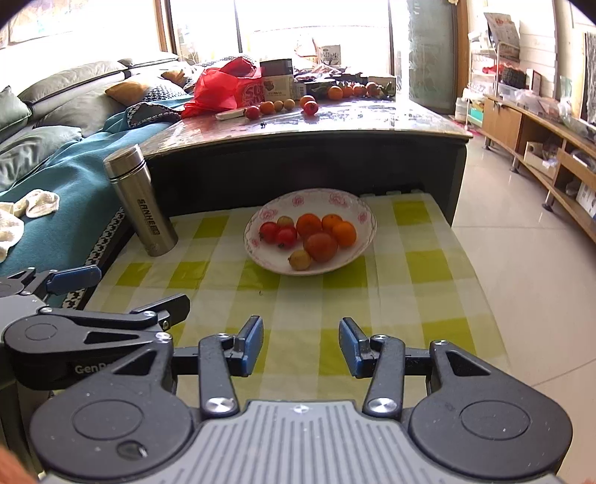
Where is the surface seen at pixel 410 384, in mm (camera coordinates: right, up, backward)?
(103, -119, -226)

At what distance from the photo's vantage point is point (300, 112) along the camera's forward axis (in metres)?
0.512

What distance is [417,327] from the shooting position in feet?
0.889

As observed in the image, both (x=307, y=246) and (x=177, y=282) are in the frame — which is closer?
(x=307, y=246)

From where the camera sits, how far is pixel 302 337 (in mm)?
289

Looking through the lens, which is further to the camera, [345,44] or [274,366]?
[345,44]

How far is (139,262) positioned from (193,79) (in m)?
1.643

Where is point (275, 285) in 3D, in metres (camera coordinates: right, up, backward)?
(-0.032, -0.034, -0.351)

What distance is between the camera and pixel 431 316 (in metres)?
0.277

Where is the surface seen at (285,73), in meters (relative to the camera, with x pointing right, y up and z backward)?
(-0.039, 0.482, -0.608)

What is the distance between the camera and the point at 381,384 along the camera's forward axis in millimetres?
66

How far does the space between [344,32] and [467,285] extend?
2.712 meters

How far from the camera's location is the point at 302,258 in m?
0.333

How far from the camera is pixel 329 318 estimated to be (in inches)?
11.86

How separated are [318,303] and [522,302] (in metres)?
0.675

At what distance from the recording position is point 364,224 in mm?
375

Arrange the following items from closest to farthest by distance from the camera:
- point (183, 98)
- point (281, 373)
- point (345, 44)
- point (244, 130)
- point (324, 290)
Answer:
point (281, 373) < point (324, 290) < point (244, 130) < point (183, 98) < point (345, 44)

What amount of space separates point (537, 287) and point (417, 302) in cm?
67.6

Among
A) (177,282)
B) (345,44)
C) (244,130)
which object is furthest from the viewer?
(345,44)

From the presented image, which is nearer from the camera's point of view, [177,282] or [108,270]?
[177,282]

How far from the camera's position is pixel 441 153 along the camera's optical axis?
15.43 inches

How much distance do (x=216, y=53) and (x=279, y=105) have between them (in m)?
2.488
